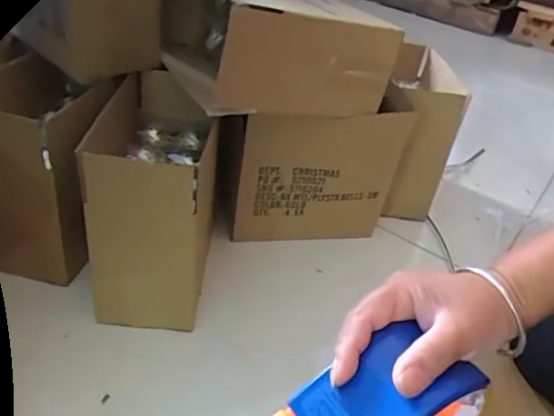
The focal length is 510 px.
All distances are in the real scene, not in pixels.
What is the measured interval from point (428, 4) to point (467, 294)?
1.965 m

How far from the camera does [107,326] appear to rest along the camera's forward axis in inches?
24.24

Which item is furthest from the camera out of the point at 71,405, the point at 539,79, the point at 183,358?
the point at 539,79

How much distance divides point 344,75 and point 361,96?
43 millimetres

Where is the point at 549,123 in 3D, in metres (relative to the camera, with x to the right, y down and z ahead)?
(0.879, -0.275, 1.646)

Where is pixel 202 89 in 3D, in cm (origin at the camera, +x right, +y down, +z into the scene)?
(-9.3, -14.8, 63.5)

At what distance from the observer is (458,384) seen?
0.282 metres

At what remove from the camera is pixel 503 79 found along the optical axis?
69.33 inches

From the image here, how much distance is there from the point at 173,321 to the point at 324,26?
1.274 feet

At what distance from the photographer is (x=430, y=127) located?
76.1cm

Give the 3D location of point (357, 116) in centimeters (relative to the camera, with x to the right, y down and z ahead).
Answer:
(10.4, -11.8, 65.7)

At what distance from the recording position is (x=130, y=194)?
1.711 ft

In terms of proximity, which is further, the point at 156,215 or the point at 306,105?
the point at 306,105

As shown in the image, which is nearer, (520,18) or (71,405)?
(71,405)

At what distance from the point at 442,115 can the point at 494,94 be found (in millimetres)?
1103

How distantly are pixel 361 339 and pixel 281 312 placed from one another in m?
0.378

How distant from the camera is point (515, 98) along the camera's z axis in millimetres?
1696

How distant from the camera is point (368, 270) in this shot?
30.14 inches

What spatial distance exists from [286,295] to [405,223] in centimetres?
28.7

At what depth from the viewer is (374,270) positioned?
2.495ft

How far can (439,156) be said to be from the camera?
0.810 metres

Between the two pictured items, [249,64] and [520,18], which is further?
[520,18]

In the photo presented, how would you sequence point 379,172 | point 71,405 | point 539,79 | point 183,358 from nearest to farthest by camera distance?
point 71,405 < point 183,358 < point 379,172 < point 539,79
